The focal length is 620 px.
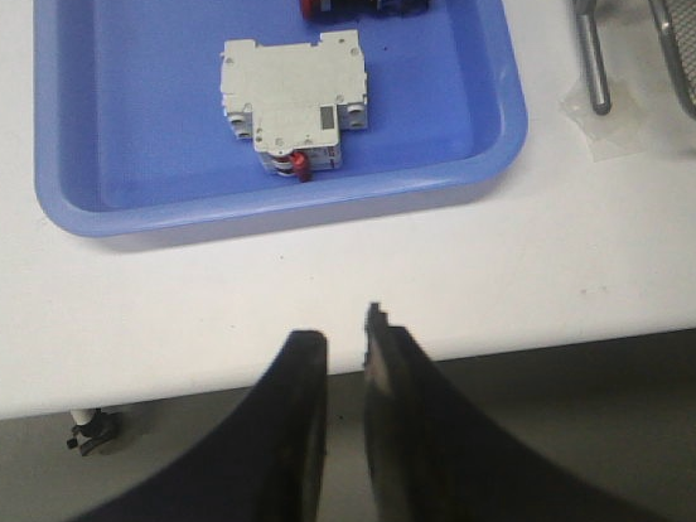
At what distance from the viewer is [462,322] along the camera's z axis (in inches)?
13.00

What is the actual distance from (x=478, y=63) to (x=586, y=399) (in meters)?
0.859

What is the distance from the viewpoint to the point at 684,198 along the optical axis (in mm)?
339

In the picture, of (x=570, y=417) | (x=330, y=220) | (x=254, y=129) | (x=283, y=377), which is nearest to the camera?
(x=283, y=377)

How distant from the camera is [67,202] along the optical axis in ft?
1.047

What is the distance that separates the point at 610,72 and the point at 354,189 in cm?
17.0

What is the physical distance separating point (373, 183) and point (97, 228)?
0.143 metres

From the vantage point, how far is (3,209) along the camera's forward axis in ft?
1.159

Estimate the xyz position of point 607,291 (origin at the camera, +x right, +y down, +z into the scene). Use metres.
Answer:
(0.136, 0.016, 0.330)

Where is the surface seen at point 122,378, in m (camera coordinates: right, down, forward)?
(-0.119, 0.062, 0.332)

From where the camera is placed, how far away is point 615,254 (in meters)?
0.333

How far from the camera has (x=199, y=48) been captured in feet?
1.200

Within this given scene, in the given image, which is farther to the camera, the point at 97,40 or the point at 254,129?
the point at 97,40

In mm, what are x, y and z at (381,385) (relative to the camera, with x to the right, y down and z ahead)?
(5, 20, 102)

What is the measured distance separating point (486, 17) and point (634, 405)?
89.9 centimetres

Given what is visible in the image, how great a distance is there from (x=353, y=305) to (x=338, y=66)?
5.02 inches

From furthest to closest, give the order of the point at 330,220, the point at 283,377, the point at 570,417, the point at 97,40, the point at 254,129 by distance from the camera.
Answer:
1. the point at 570,417
2. the point at 97,40
3. the point at 330,220
4. the point at 254,129
5. the point at 283,377

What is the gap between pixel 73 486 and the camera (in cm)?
105.7

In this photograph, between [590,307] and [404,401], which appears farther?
[590,307]

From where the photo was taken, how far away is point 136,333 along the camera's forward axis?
33.6 centimetres

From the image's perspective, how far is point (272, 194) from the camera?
315 millimetres

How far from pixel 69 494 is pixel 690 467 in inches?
39.69

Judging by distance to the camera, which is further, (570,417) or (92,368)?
(570,417)
